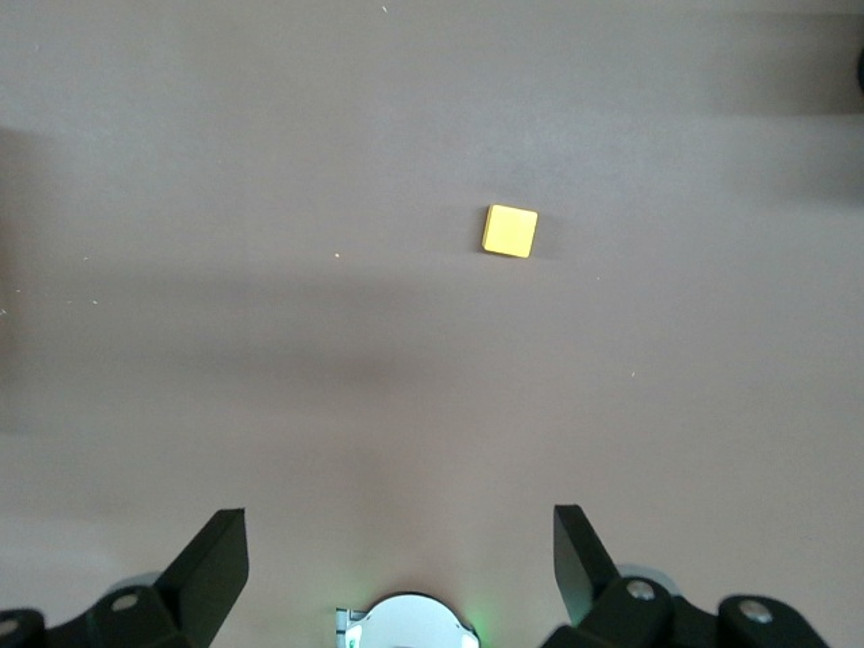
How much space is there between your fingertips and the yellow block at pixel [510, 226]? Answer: 44.3 centimeters
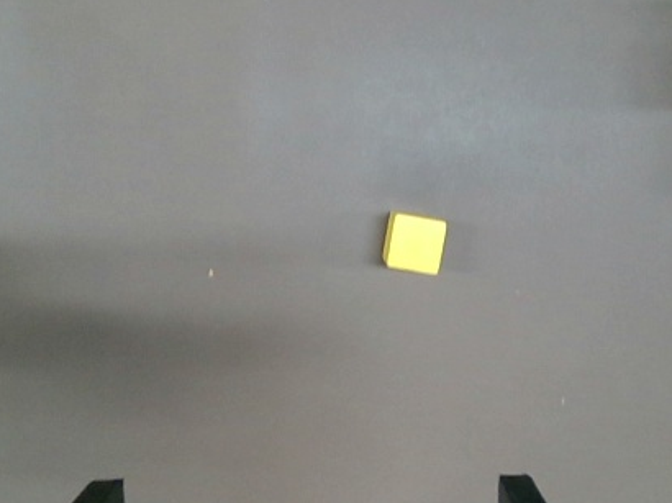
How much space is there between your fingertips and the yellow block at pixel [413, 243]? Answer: 43.9 centimeters
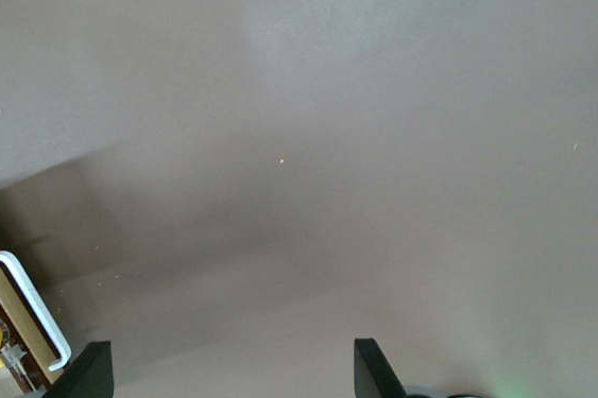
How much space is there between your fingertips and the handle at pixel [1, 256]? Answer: 43.1 centimeters
